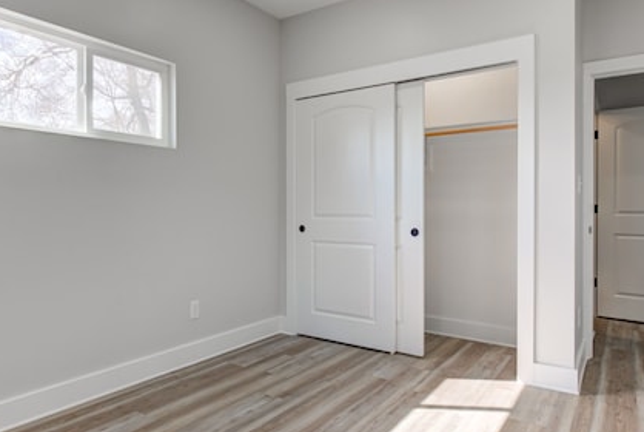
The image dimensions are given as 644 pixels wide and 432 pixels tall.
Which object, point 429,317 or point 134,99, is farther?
point 429,317

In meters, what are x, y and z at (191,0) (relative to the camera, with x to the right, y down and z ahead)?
(-0.95, -1.56, 3.33)

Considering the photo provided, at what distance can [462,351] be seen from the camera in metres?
3.74

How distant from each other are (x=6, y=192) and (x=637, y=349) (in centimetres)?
454

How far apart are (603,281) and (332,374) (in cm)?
329

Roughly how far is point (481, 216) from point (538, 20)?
1.60 metres

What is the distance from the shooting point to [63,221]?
2.53m

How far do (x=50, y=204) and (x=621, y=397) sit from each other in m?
3.47

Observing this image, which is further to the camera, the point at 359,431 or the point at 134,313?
the point at 134,313

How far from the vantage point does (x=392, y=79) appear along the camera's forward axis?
11.8ft

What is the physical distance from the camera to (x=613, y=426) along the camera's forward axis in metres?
2.47

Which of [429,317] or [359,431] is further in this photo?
[429,317]

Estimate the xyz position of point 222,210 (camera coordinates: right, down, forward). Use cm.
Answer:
(-78, -4, 361)

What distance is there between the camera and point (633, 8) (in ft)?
11.3

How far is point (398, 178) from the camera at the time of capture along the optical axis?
364 centimetres

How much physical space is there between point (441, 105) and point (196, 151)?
224 cm

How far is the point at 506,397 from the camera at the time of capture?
2841mm

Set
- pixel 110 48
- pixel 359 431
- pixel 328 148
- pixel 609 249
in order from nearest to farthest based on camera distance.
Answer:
pixel 359 431 → pixel 110 48 → pixel 328 148 → pixel 609 249

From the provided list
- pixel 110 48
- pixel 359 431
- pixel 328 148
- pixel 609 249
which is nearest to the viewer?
pixel 359 431

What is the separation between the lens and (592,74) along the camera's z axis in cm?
357

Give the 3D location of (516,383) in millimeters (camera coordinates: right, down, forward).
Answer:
(1244, 1074, 3061)

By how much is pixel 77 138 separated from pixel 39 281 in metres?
0.82

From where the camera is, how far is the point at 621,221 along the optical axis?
15.7 feet
